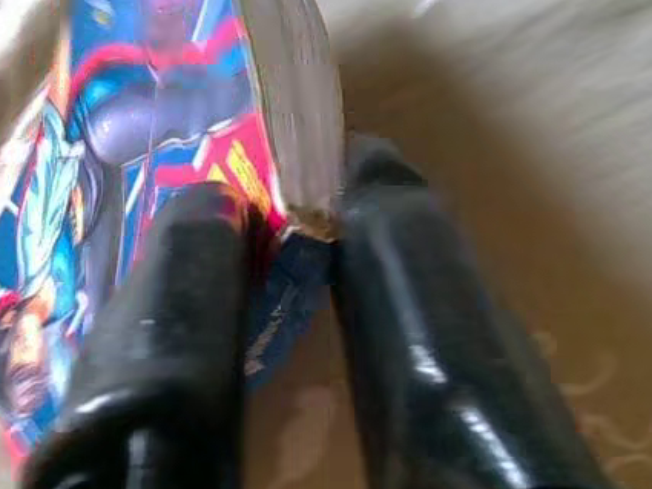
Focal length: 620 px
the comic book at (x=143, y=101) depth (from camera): 169 mm
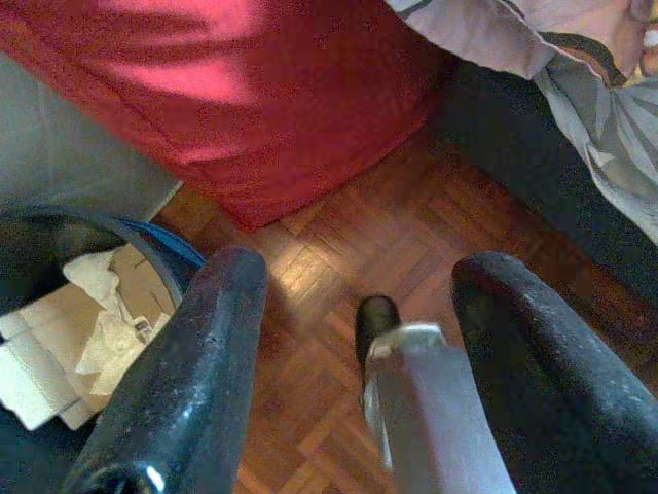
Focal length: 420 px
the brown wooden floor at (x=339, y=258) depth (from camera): 661 mm
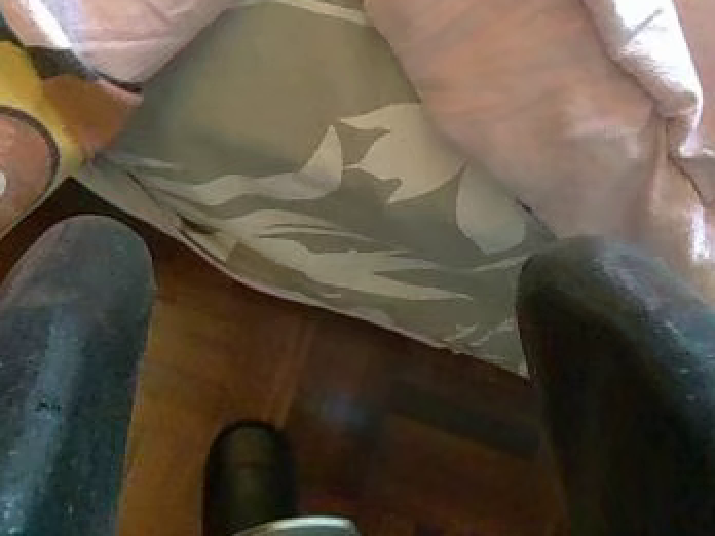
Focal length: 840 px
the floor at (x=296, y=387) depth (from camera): 670 mm
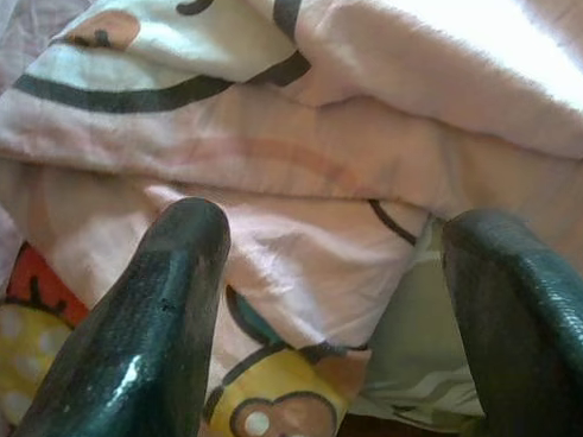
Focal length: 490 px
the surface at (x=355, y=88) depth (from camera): 197 mm
